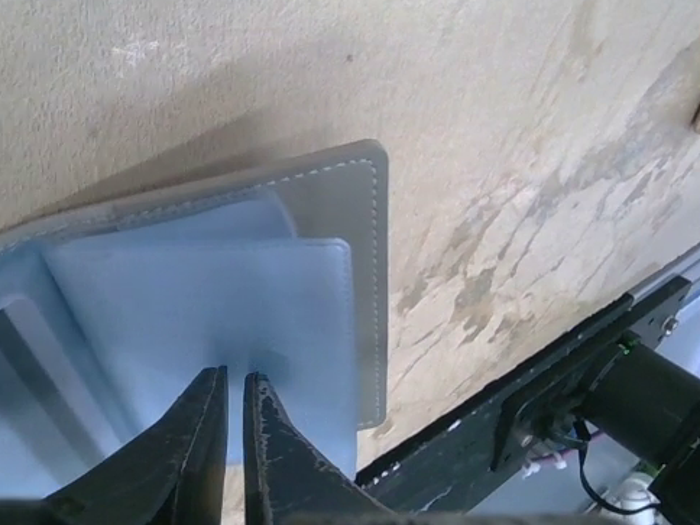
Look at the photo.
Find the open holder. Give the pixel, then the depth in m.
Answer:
(370, 219), 0.147 m
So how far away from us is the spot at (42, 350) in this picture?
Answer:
0.129 m
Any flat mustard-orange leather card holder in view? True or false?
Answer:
false
